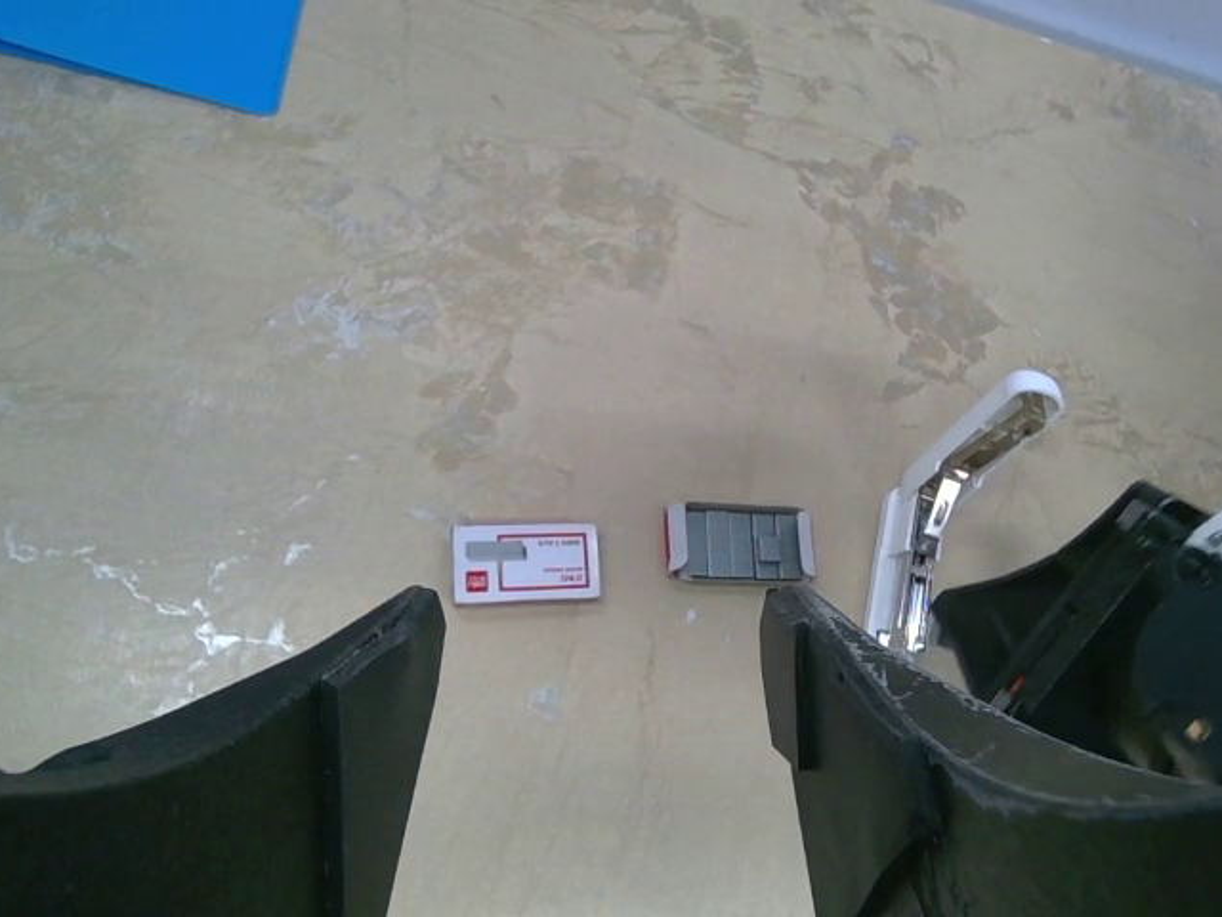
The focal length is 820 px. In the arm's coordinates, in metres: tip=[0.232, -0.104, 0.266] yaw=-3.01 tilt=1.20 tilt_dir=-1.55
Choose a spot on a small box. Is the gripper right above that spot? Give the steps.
Small box: pixel (527, 562)
Where the gripper would land: (481, 703)
Error right in the picture ≈ 0.015 m
Error up in the picture ≈ 0.063 m
Picture right, in the arm's axes = (cos(yaw), sin(yaw)) = (cos(-3.01), sin(-3.01)) = (-0.991, -0.131)
Picture up, in the arm's axes = (-sin(yaw), cos(yaw)) = (0.131, -0.991)
Move = error right · picture right + error up · picture up = 0.015 · (-0.991, -0.131) + 0.063 · (0.131, -0.991) = (-0.007, -0.064) m
Goal = tip + move = (0.232, -0.104) + (-0.007, -0.064) = (0.225, -0.168) m
Length of the move = √((-0.007)² + (-0.064)²) = 0.064 m
Lined up (within 0.02 m)? 0.064 ≥ 0.02, so no
